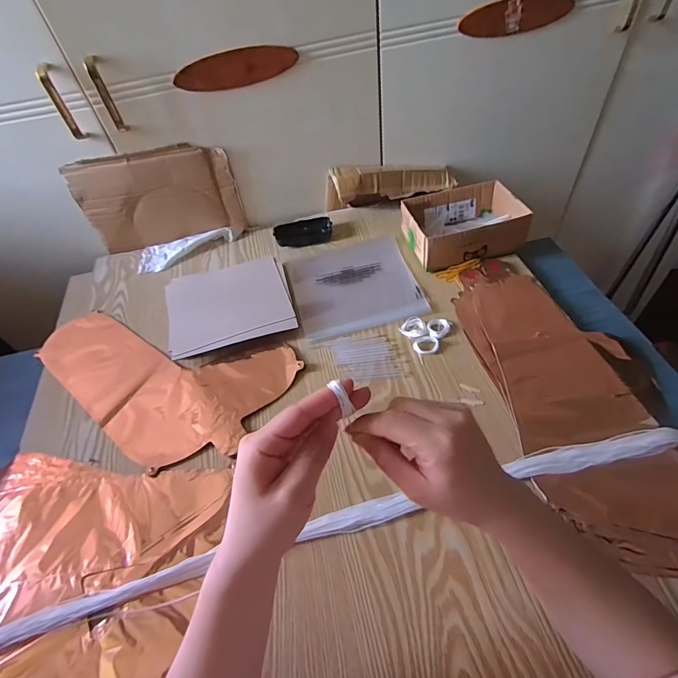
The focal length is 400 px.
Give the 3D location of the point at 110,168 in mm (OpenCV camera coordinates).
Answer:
(-391, -291, 682)

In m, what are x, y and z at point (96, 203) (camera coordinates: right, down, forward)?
(-0.439, -0.245, 0.724)

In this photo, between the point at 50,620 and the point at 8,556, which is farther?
the point at 8,556

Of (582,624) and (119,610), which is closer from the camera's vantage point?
(582,624)

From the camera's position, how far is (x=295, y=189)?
32.17 inches

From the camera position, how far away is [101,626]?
1.332 feet

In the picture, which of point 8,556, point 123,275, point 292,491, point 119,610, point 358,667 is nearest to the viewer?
point 292,491

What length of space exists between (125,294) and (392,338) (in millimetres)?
497

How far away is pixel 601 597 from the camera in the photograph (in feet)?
0.925

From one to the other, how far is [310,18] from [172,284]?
488 mm

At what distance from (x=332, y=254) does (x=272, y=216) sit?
0.595ft

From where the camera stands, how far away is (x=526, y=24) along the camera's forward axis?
66.2 cm

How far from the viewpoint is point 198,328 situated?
64.6 cm

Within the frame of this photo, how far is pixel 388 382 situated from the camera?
55.9 cm

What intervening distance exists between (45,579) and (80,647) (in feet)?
0.293

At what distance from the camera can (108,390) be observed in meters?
0.593

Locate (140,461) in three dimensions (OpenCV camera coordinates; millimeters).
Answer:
(-255, 158, 514)

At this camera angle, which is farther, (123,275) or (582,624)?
(123,275)

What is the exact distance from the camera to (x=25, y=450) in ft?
1.810

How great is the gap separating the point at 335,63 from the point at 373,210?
26.0 cm

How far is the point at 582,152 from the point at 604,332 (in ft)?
1.656

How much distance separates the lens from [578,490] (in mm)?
441

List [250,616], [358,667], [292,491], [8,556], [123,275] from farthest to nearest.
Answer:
[123,275] > [8,556] > [358,667] > [250,616] > [292,491]
